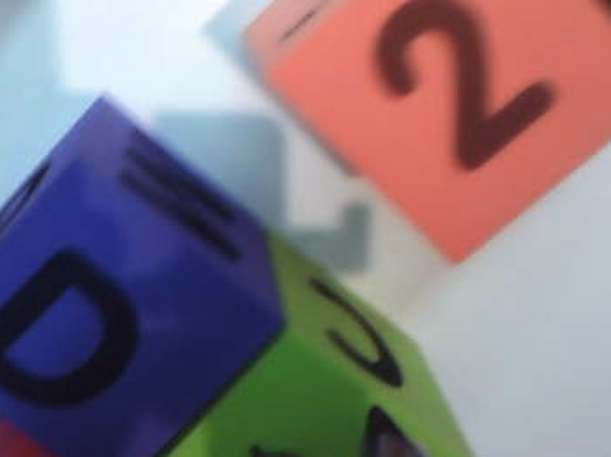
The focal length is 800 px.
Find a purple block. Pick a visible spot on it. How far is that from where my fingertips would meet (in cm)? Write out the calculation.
Where the fingertips would meet: pixel (129, 436), depth ≈ 9.5 cm
Purple block: pixel (112, 299), depth ≈ 14.5 cm
Forward = object depth − fingertip depth = 14.5 − 9.5 = 5.0 cm
Right of the fingertips ≈ -0.8 cm
Down from the fingertips ≈ -0.4 cm
Straight-line distance = √(forward² + right² + down²) = √(5.0² + (-0.8)² + (-0.4)²) = 5.1 cm
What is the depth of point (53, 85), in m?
0.185
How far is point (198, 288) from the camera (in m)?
0.146
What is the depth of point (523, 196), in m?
0.142
